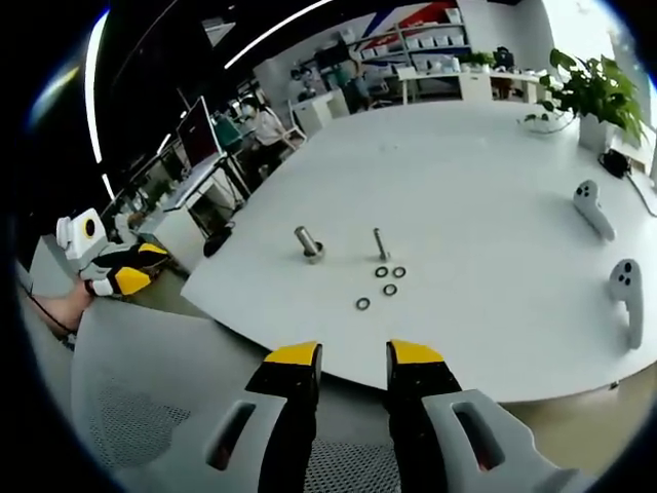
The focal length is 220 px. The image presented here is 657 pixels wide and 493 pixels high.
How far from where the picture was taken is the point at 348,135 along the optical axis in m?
0.794

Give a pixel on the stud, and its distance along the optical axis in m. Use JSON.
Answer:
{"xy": [382, 245], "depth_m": 0.291}

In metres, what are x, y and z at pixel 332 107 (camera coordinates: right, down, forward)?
(-0.226, -2.442, 3.232)

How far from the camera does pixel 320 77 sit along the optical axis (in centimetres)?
330.1

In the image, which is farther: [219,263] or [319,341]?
[219,263]

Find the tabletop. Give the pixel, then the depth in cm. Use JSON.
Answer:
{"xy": [494, 185], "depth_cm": 33.3}

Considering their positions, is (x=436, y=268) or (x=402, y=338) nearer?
(x=402, y=338)

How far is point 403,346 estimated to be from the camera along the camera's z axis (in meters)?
0.096

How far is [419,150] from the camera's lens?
51.1 cm

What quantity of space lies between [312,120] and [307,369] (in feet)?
12.116

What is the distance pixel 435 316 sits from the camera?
22.8 centimetres

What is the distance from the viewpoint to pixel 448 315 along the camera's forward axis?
223mm

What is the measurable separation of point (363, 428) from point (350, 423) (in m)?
0.017

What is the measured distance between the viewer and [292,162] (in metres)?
0.784

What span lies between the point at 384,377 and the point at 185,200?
688mm

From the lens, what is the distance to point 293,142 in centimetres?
219.4

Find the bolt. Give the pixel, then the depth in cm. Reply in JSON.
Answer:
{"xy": [309, 245], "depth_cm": 34.0}

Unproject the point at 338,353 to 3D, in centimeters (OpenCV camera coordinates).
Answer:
(-0.8, 12.8, 23.9)

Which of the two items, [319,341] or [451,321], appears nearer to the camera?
[451,321]

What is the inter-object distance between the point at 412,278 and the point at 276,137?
2388 mm
